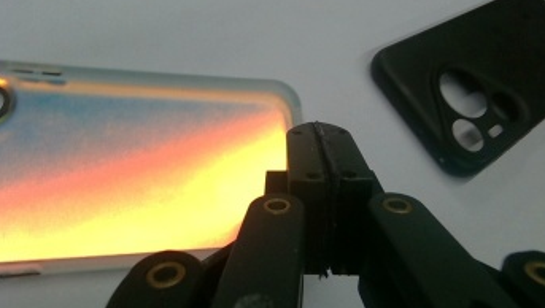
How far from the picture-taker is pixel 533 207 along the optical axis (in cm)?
17.3

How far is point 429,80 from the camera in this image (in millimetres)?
174

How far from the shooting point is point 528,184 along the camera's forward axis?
7.00 inches

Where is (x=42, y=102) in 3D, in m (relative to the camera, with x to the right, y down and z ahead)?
(-0.089, -0.020, 0.134)

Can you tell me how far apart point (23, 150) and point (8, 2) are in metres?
0.07

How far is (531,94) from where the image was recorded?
19.0 centimetres

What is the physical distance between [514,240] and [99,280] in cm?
17.9

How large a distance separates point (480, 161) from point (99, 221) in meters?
0.17

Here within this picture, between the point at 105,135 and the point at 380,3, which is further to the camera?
the point at 380,3

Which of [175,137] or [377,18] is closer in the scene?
[175,137]

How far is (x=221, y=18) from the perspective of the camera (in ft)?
0.56

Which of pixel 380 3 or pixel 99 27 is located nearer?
pixel 99 27

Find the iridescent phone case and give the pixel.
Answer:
[110, 172]

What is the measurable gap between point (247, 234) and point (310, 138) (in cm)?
4.5

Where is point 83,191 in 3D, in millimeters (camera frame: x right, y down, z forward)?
(-68, 13, 126)

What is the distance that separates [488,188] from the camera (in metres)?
0.17

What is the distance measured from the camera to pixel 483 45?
196 millimetres

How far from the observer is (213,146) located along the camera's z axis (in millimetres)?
144
